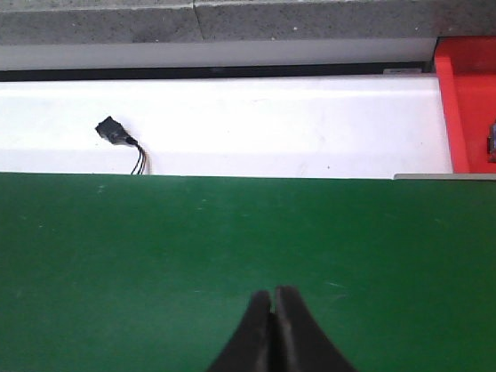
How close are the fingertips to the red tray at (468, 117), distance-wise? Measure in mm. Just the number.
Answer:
356
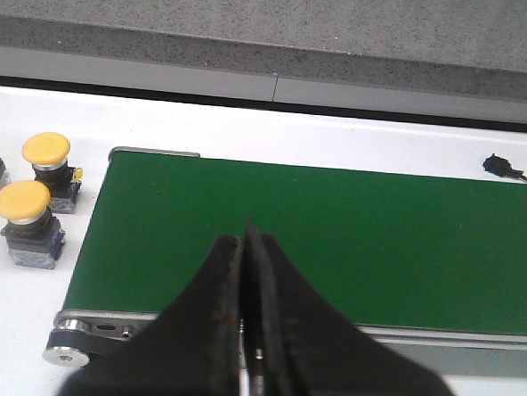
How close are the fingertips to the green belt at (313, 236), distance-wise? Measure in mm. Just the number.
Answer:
239
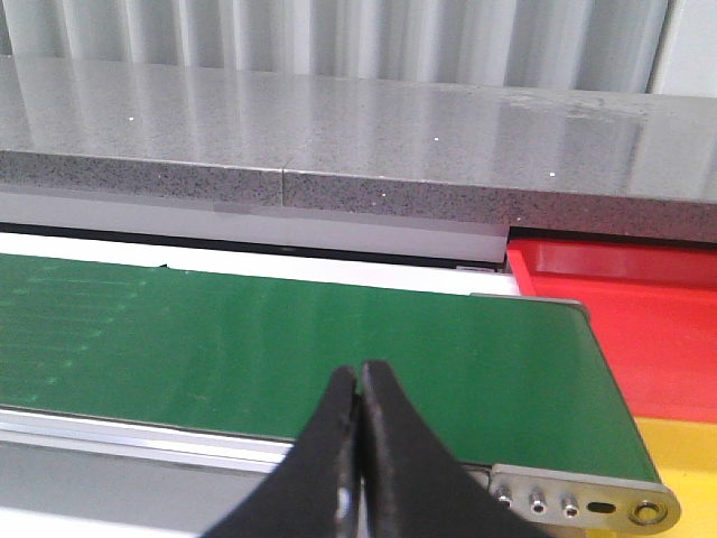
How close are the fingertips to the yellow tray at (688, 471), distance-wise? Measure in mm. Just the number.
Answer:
294
